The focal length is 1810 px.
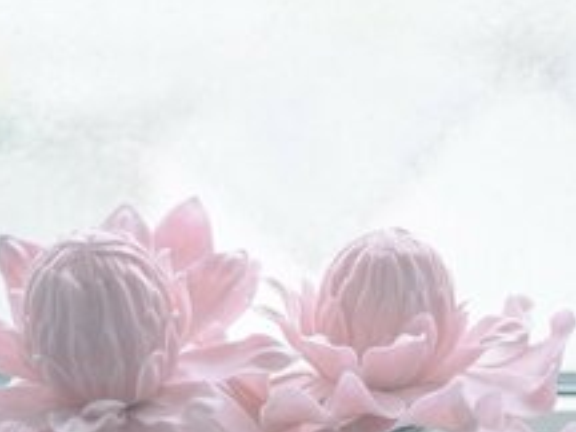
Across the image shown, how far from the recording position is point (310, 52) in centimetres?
88

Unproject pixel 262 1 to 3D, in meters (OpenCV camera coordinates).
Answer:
(-0.01, -0.10, 0.88)

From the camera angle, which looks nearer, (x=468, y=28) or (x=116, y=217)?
(x=116, y=217)

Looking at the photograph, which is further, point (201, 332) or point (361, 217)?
point (361, 217)

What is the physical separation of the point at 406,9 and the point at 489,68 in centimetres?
5

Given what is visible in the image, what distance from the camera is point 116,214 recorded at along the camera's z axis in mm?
698

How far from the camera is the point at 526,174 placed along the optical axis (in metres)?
0.89

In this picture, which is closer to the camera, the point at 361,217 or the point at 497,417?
the point at 497,417

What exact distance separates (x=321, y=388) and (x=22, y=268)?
0.40 feet

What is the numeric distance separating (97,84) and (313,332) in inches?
9.1

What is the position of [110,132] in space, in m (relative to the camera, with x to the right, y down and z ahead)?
(-0.09, -0.04, 0.88)

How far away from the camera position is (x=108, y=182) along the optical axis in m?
0.88

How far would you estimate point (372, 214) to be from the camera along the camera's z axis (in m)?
0.89

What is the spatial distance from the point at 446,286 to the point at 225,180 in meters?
0.23

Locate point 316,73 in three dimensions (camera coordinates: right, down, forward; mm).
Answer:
(13, -69, 878)

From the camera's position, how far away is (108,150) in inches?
34.7

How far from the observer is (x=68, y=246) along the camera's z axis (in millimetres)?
636

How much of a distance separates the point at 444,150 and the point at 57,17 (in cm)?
20

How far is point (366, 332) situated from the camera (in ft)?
2.21

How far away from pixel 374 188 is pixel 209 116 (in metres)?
0.09

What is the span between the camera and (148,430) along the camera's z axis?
62cm
